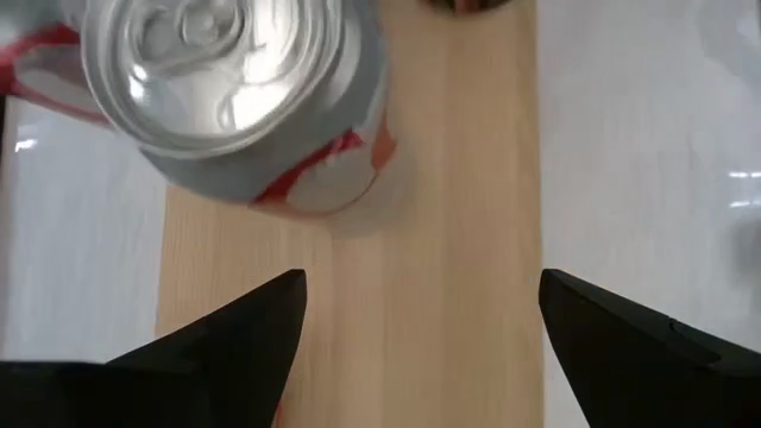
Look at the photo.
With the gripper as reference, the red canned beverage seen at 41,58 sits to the left.
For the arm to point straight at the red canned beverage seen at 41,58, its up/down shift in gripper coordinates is 6.0 cm up.
